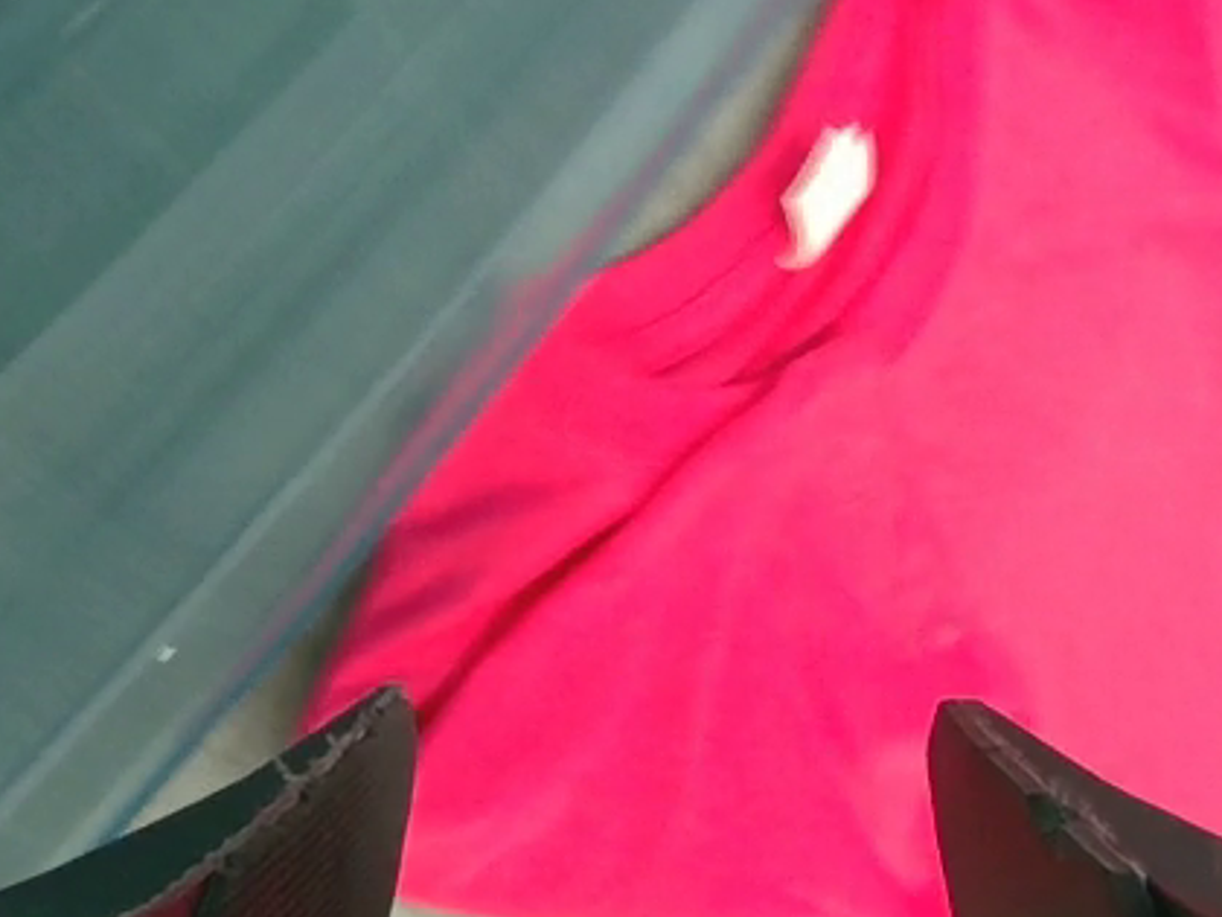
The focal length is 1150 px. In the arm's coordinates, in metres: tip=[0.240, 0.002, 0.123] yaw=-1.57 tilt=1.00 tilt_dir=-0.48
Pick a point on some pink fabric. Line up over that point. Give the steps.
Pink fabric: at (1057, 455)
Spot straight below the gripper: (386, 650)
Error right in the image ≈ 0.221 m
Error up in the image ≈ 0.049 m
Image right, in the arm's axes = (cos(yaw), sin(yaw)) = (cos(-1.57), sin(-1.57)) = (0.001, -1.000)
Image up, in the arm's axes = (-sin(yaw), cos(yaw)) = (1.000, 0.001)
Move = error right * image right + error up * image up = 0.221 * (0.001, -1.000) + 0.049 * (1.000, 0.001) = (0.049, -0.221) m
Target = tip + move = (0.240, 0.002) + (0.049, -0.221) = (0.289, -0.219) m
Distance to move = sqrt(0.049^2 + (-0.221)^2) = 0.226 m
Lined up to begin with (within 0.02 m)? 0.226 >= 0.02, so no
